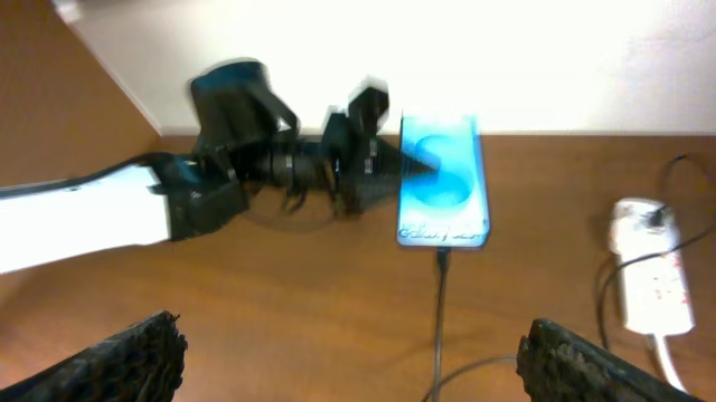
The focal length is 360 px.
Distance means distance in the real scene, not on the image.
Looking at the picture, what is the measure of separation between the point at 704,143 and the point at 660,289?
344mm

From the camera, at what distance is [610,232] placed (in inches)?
22.12

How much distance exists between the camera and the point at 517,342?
49.5 centimetres

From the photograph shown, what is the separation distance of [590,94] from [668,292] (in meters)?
0.364

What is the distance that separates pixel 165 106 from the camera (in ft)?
3.478

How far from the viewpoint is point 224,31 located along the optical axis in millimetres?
799

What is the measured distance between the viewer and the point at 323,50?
2.487 ft

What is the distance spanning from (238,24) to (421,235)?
2.244ft

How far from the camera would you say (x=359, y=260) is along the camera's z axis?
2.120 ft

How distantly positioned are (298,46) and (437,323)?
0.612m

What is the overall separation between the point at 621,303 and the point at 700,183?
0.273m

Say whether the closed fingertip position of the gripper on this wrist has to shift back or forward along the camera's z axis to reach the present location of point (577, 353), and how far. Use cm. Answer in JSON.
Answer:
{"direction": "back", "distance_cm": 2.1}

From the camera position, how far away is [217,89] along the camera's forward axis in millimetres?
316

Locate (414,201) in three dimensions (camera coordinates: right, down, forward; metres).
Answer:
(0.054, 0.001, 0.330)

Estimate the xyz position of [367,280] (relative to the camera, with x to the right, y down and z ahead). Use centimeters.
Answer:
(2.2, 13.7, 61.5)

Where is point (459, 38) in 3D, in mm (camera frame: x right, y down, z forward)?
(188, -291, 651)

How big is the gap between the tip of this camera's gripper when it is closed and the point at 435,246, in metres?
0.230

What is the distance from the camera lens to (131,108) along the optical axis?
107.0cm

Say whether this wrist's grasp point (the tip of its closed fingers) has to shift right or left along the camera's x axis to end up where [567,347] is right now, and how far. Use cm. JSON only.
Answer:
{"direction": "right", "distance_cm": 4.6}

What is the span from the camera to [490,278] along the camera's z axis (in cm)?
56.5

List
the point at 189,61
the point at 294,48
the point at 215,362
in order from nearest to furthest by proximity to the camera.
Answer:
the point at 215,362 < the point at 294,48 < the point at 189,61

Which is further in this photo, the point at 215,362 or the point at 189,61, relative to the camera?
the point at 189,61

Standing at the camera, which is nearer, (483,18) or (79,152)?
(483,18)

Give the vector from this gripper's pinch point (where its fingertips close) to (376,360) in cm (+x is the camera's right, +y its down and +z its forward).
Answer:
(3.2, 19.8, 43.1)

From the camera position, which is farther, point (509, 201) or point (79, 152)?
point (79, 152)

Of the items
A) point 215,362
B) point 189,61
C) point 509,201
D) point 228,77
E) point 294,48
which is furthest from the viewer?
point 189,61

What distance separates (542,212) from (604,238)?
0.098 m
